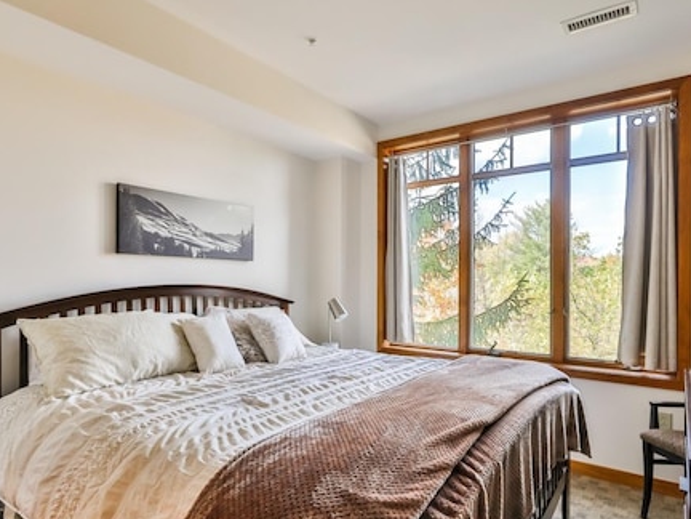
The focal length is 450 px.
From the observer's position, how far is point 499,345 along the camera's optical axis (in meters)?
3.59

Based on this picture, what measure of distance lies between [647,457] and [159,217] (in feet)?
10.7

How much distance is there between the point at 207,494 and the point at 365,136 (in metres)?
3.52

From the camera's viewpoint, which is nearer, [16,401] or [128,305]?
[16,401]

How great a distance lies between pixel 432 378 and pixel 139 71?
2279 millimetres

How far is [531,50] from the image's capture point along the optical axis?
2904 mm

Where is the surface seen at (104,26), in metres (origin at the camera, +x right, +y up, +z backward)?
(-1.17, 1.13, -2.29)

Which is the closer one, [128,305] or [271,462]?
[271,462]

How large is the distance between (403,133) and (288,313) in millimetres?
1922

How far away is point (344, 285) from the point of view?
4303 millimetres

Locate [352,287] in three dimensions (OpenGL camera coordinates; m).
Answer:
(0.07, -0.28, -4.37)

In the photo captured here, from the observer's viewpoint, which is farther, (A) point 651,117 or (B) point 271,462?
(A) point 651,117

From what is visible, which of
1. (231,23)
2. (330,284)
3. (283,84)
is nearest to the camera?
(231,23)

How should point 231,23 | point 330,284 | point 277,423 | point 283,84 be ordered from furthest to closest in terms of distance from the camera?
point 330,284
point 283,84
point 231,23
point 277,423

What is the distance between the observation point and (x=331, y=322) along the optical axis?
4283mm

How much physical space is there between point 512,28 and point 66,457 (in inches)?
118

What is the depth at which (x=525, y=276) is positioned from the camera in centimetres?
349

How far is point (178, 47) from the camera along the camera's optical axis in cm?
261

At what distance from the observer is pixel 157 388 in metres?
2.12

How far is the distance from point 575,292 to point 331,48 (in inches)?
93.7

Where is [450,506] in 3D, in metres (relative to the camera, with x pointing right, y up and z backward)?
(0.27, -0.63, -1.12)

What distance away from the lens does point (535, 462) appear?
175 centimetres

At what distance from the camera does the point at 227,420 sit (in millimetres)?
1559
